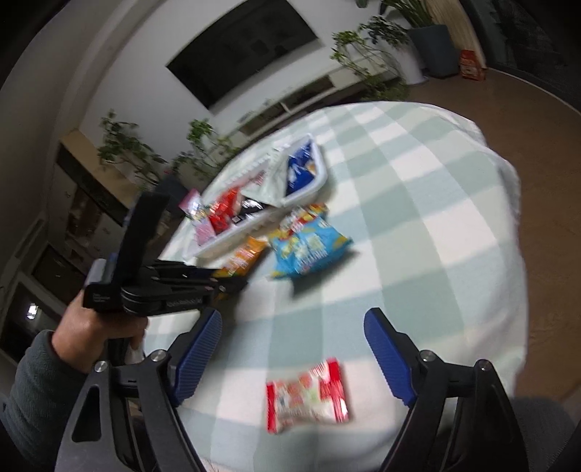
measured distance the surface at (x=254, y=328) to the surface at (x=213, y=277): 2.9 inches
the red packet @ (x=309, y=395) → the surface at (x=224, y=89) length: 95.7 inches
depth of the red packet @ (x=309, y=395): 5.2 inches
